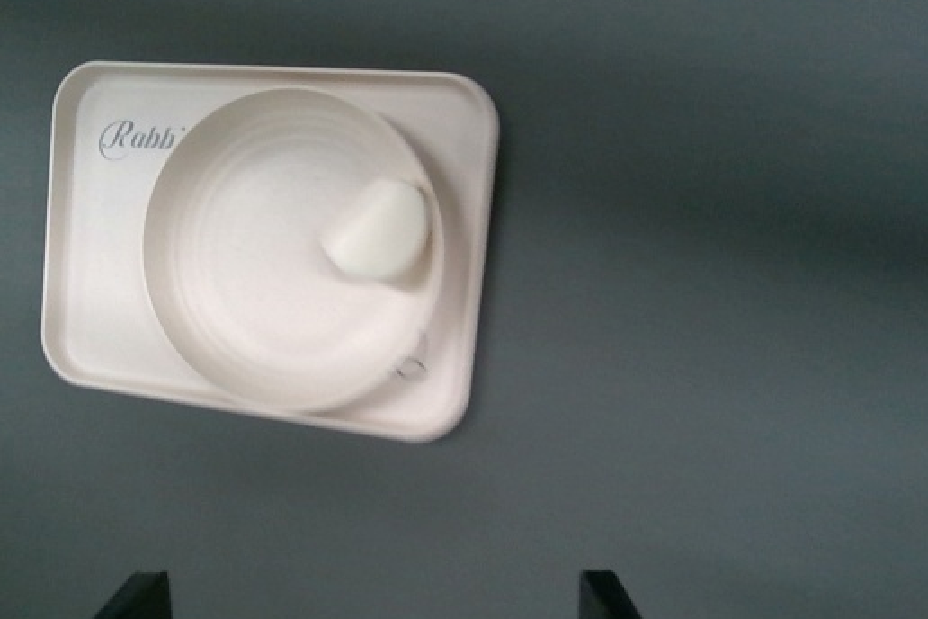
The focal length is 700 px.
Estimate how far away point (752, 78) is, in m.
0.383
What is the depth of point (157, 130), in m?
0.472
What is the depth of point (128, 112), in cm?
47.6
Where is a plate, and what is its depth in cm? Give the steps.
Pixel: (285, 333)
Endpoints: (293, 89), (293, 409)
Apparent span = 409 - 89 = 320 px
True span ~ 20.3 cm
Depth = focal length * true span / apparent span = 700 * 20.3 / 320 = 44.4 cm
